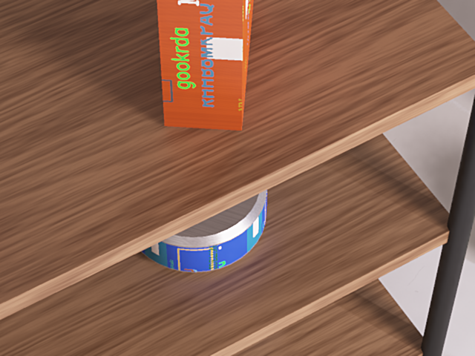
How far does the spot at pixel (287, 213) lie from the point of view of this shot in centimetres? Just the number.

87.8

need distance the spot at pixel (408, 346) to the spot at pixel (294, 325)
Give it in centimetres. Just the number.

8.0

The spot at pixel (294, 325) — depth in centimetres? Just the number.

100.4

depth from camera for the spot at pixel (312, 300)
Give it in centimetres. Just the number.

84.2

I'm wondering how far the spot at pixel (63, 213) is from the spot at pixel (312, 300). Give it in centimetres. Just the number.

20.1

